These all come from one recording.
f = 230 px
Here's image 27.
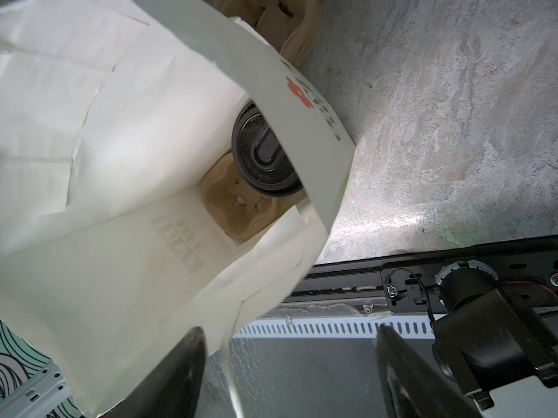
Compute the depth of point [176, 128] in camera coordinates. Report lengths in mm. 198
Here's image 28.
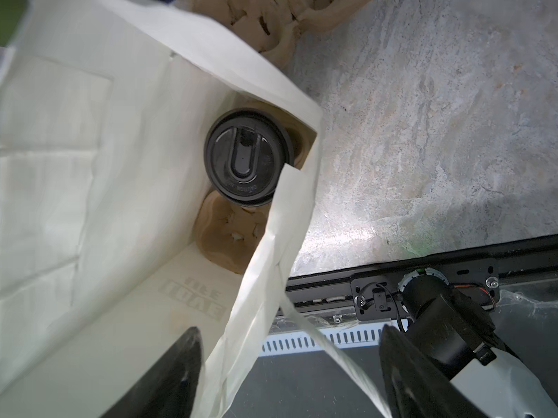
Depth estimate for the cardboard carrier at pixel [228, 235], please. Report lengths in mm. 354
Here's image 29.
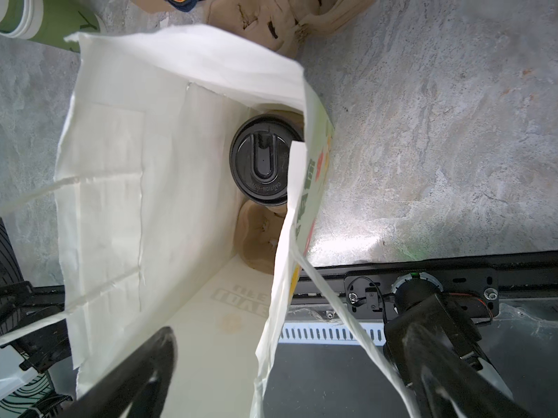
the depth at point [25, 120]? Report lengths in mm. 489
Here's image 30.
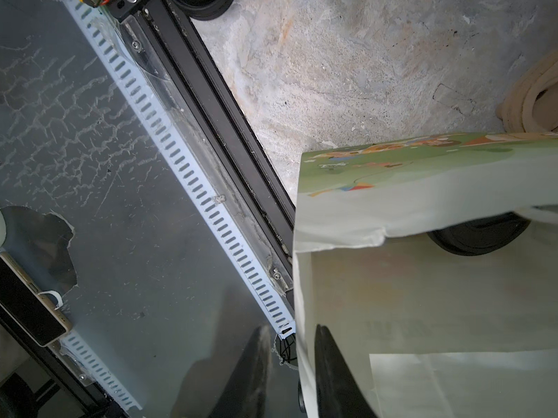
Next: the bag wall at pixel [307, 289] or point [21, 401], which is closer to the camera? bag wall at pixel [307, 289]
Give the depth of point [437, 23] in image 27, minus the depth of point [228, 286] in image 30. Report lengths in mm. -141
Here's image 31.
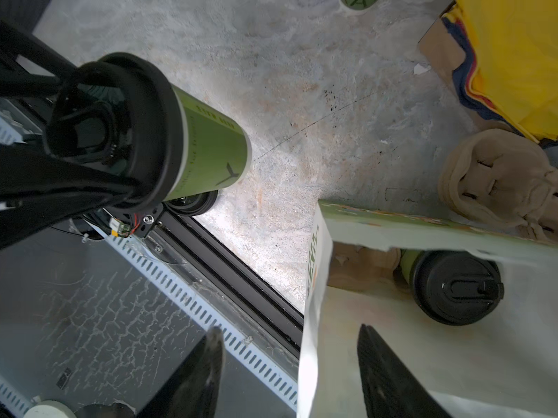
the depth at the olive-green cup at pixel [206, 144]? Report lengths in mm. 165
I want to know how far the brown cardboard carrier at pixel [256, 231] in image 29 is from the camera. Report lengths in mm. 370
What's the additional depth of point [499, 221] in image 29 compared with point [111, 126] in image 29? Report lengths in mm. 154
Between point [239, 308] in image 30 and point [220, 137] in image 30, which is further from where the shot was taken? point [239, 308] in image 30
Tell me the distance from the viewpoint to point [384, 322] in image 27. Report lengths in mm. 355
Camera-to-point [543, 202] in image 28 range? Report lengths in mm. 301
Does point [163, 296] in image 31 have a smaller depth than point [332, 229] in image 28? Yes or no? no
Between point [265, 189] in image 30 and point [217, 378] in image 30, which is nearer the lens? point [265, 189] in image 30
